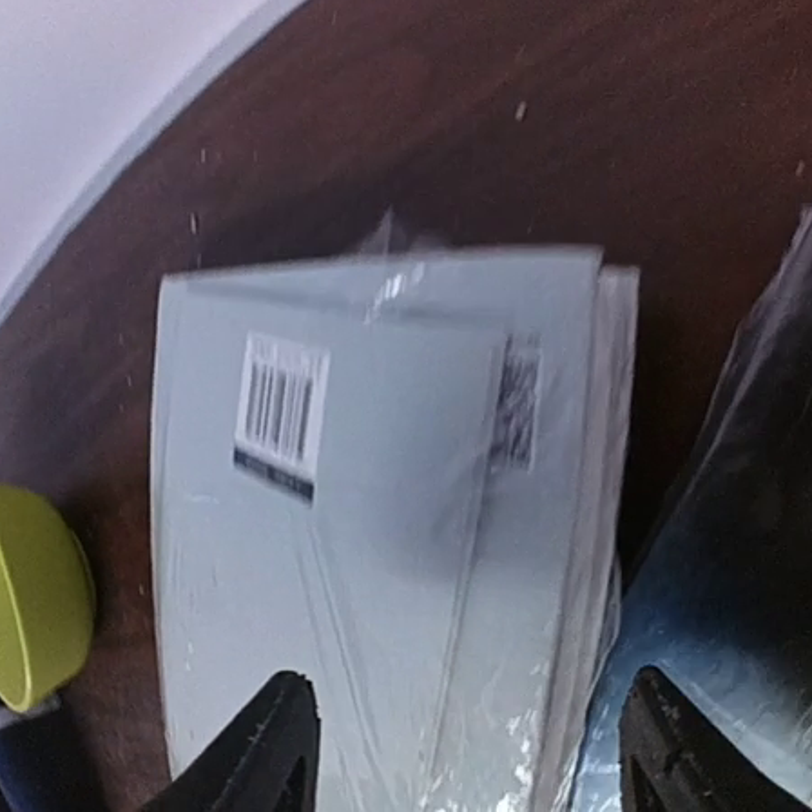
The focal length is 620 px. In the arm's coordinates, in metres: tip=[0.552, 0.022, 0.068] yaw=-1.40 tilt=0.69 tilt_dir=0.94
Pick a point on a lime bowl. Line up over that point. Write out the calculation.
Lime bowl: pixel (22, 580)
Spot straight below the gripper: (497, 678)
Error right in the image ≈ -0.209 m
Error up in the image ≈ -0.020 m, ignoring height (the point only appears above the landing spot because of the viewpoint)
Image right, in the arm's axes = (cos(yaw), sin(yaw)) = (cos(-1.40), sin(-1.40)) = (0.170, -0.985)
Image up, in the arm's axes = (-sin(yaw), cos(yaw)) = (0.985, 0.170)
Move = error right × image right + error up × image up = -0.209 × (0.170, -0.985) + (-0.020) × (0.985, 0.170) = (-0.055, 0.202) m
Goal = tip + move = (0.552, 0.022) + (-0.055, 0.202) = (0.497, 0.224) m
Distance to move = √((-0.055)² + 0.202²) = 0.209 m
Already lined up (within 0.02 m)? 0.209 ≥ 0.02, so no
